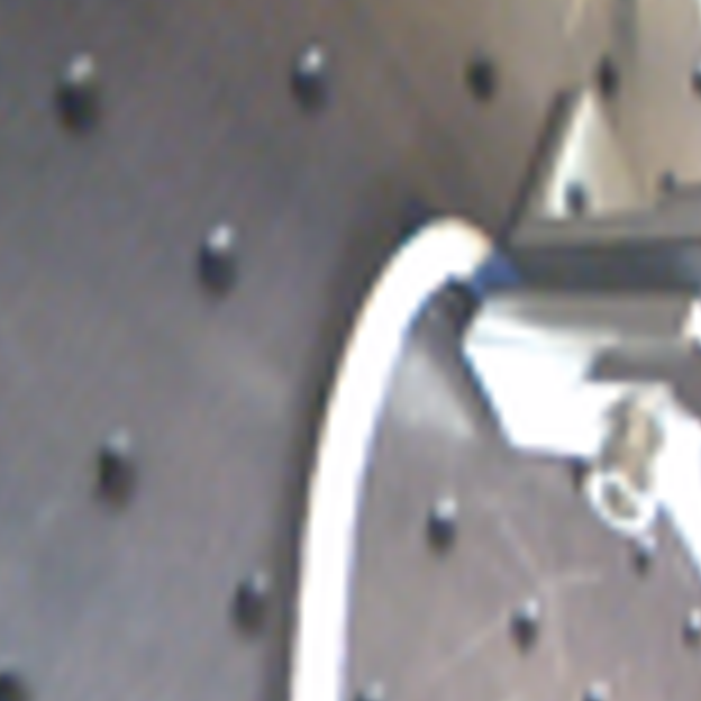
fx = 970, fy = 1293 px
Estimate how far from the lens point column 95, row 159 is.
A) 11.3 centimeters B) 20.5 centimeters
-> A
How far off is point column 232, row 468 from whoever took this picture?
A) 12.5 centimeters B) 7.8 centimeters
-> A
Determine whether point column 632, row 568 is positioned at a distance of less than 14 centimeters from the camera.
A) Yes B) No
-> B
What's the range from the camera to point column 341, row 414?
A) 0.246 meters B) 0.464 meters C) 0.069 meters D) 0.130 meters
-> D
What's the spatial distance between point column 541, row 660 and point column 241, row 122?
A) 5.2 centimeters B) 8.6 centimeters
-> B
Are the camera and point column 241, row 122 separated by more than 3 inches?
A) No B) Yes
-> B
